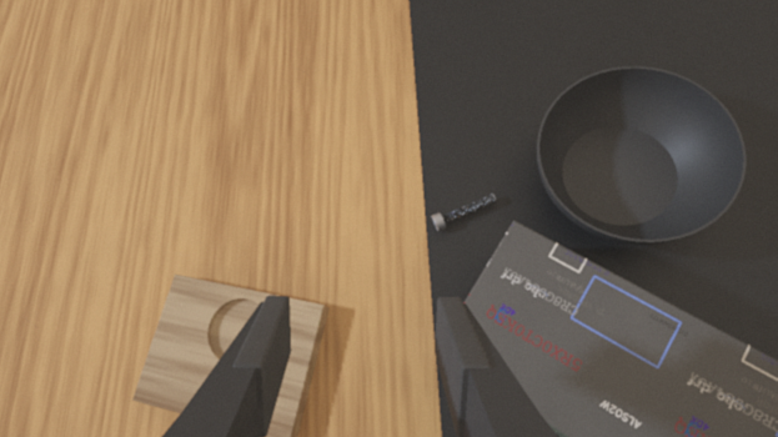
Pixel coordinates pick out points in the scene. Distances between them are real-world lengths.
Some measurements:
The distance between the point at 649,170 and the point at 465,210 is 99 millimetres.
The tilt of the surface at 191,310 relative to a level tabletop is 0 deg.
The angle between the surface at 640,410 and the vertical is 90 deg.
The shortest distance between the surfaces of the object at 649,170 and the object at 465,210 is 27 millimetres.
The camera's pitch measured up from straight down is 20 deg.
